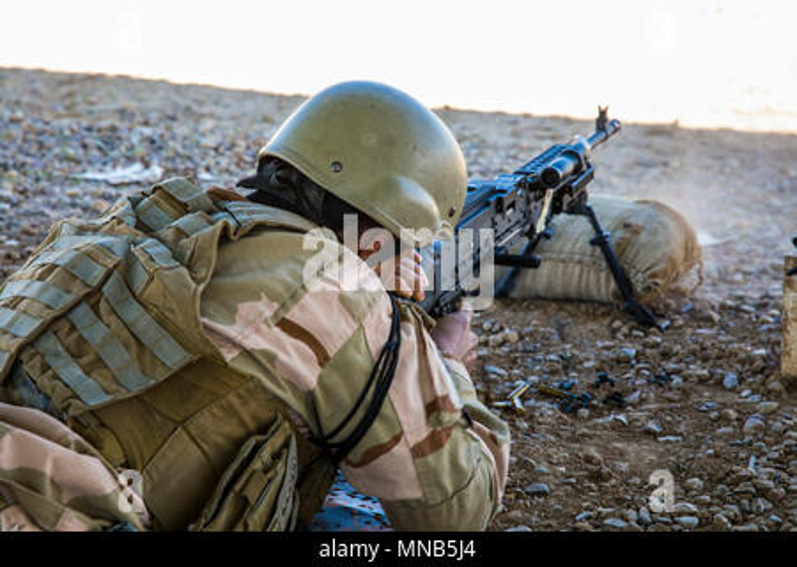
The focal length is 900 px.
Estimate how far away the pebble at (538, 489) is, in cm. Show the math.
Edge pixels: (524, 488), (549, 490)
Physical span ≈ 8.5 cm
Span in pixels = √((549 - 524)² + (490 - 488)²) = 25 px
Depth = focal length × physical span / span in pixels = 900 × 8.5 / 25 = 306.0 cm
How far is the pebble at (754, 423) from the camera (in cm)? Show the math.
Edge pixels: (742, 426), (764, 426)
Physical span ≈ 8.6 cm
Span in pixels = 764 - 742 = 22 px
Depth = focal length × physical span / span in pixels = 900 × 8.6 / 22 = 351.8 cm
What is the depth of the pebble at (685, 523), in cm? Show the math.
Edge pixels: (675, 522), (699, 521)
Physical span ≈ 7.4 cm
Span in pixels = √((699 - 675)² + (522 - 521)²) = 24 px
Depth = focal length × physical span / span in pixels = 900 × 7.4 / 24 = 277.5 cm
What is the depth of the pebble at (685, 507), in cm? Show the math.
Edge pixels: (673, 508), (697, 509)
Physical span ≈ 8.0 cm
Span in pixels = √((697 - 673)² + (509 - 508)²) = 24 px
Depth = focal length × physical span / span in pixels = 900 × 8.0 / 24 = 300.0 cm
